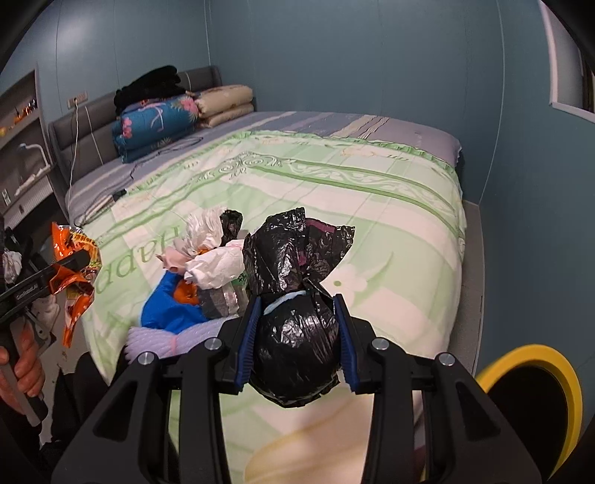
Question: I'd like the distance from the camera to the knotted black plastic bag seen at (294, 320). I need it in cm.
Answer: About 9.9 cm

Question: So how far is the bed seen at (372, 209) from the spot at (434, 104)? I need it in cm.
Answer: About 133.8 cm

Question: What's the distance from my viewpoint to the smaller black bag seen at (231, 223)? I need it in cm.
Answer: About 37.0 cm

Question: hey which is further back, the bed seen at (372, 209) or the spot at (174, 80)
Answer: The spot at (174, 80)

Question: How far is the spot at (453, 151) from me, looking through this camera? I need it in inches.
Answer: About 35.2 in

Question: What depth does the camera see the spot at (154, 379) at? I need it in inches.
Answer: About 2.1 in

